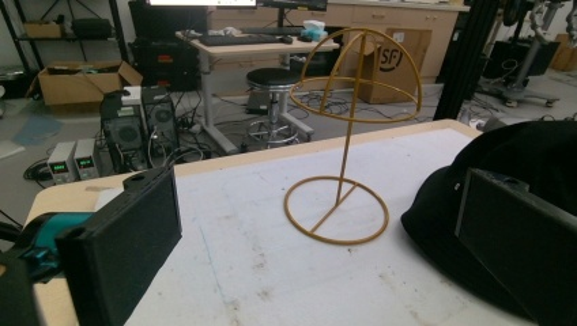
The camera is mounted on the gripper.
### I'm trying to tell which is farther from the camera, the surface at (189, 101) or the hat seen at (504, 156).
the surface at (189, 101)

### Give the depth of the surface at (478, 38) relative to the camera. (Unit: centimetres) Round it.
148 cm

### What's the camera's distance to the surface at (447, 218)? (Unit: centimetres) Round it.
37 cm

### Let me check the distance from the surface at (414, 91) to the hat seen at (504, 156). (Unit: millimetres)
2955 mm

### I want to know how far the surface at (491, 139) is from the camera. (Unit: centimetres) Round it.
37 cm

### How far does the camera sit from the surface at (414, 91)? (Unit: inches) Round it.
118 in

